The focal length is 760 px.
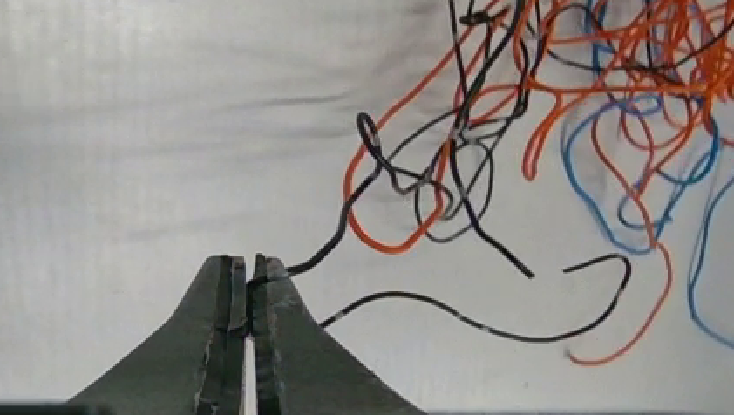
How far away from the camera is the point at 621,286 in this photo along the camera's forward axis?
1.196 feet

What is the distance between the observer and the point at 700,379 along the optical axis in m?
0.433

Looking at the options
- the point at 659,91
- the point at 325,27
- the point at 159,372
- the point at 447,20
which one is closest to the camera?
the point at 159,372

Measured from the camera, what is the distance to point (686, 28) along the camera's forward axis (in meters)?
0.337

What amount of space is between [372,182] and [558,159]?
92 mm

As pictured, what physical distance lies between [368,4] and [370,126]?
4.0 cm

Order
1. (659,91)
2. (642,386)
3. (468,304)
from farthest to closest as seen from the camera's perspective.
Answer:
(642,386), (659,91), (468,304)

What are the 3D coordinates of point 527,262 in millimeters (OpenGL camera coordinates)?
(63, -22, -320)

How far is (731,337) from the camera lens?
0.441 meters

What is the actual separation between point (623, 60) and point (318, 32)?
0.147 meters

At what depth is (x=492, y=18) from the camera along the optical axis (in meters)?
0.270

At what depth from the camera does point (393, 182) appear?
0.870ft

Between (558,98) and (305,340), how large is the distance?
0.228m

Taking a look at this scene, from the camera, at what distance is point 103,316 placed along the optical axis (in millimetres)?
214

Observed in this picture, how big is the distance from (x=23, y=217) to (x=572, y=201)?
0.220m

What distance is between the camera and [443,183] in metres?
0.280

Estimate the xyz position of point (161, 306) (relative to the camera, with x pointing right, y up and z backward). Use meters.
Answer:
(-0.063, -0.030, -0.225)

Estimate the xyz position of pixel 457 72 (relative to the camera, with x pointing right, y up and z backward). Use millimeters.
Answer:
(30, 47, -268)

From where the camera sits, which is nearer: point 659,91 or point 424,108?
point 424,108

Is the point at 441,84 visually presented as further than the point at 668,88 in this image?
No

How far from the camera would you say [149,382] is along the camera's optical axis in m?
0.081

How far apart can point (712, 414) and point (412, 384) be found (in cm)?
23.4

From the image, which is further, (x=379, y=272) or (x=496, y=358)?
(x=496, y=358)
